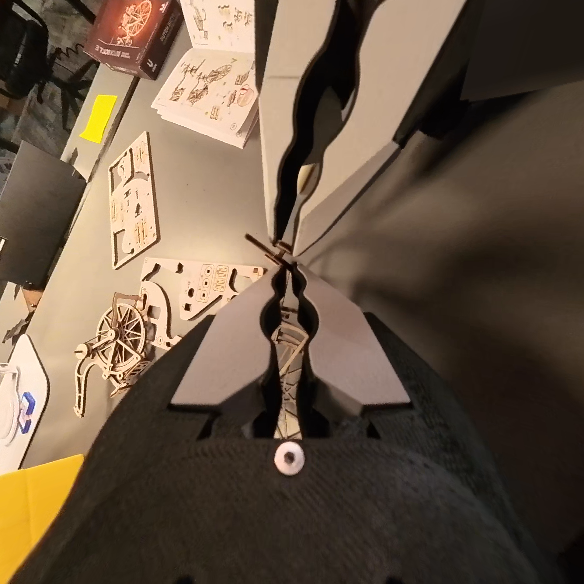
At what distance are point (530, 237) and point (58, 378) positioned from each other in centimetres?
52.4

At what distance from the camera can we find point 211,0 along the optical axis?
0.24m

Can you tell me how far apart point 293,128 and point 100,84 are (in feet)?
1.79

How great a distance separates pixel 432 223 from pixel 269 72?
11.5cm

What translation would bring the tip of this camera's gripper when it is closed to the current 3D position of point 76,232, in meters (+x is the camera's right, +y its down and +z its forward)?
(-0.339, -0.078, 0.233)

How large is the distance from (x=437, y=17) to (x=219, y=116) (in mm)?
215

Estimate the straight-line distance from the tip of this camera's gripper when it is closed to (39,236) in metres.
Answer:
0.56

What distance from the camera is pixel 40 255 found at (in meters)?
0.47

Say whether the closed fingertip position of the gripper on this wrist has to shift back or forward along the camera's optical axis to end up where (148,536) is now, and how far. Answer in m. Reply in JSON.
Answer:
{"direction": "back", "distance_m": 0.112}

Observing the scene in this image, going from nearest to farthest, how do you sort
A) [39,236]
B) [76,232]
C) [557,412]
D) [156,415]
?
1. [156,415]
2. [557,412]
3. [76,232]
4. [39,236]

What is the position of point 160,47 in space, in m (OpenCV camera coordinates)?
(-0.171, -0.317, 0.317)

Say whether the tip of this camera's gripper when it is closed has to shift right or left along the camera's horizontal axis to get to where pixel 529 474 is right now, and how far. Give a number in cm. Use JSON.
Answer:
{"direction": "right", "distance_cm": 10.9}

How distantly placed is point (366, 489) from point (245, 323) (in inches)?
2.38

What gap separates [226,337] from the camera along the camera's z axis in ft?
0.28

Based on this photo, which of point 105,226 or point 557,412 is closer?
point 557,412

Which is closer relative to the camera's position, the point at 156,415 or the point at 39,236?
the point at 156,415

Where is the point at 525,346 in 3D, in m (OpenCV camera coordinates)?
(0.114, 0.027, 0.119)

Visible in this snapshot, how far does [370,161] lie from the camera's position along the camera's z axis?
9.2cm

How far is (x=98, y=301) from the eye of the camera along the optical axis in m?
0.32

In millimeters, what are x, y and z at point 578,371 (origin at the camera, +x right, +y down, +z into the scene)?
(129, 36, 110)

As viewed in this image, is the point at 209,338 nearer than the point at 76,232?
Yes

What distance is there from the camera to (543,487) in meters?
0.11

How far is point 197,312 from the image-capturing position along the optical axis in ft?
0.75

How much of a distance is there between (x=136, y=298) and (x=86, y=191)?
0.26 m

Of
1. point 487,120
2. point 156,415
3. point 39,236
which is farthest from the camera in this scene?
point 39,236

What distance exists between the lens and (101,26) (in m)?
0.39

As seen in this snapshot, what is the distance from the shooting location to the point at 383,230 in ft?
0.53
